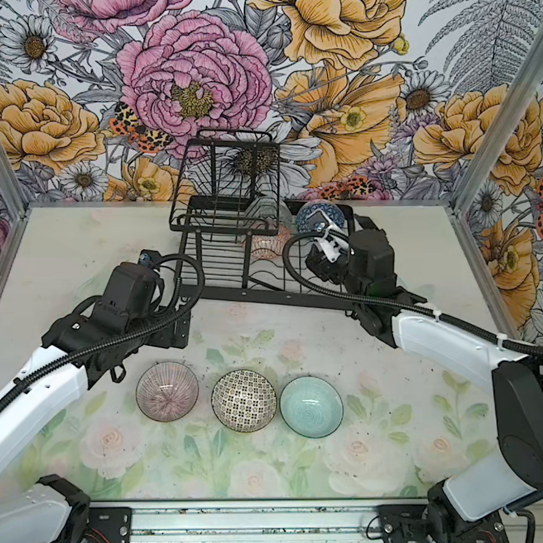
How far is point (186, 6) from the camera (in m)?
0.896
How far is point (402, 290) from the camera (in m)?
0.720
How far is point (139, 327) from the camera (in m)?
0.650
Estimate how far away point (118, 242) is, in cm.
116.1
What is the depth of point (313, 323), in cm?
101.4
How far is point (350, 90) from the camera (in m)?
1.030
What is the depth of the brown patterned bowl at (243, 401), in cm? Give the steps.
Actual size ≈ 12.2 cm
Edges: (210, 401), (276, 401)
Size in pixels = 276 - 210 = 66 px
Focal length ≈ 460 px
Depth = focal length · actual size / size in pixels = 460 · 12.2 / 66 = 85.0 cm
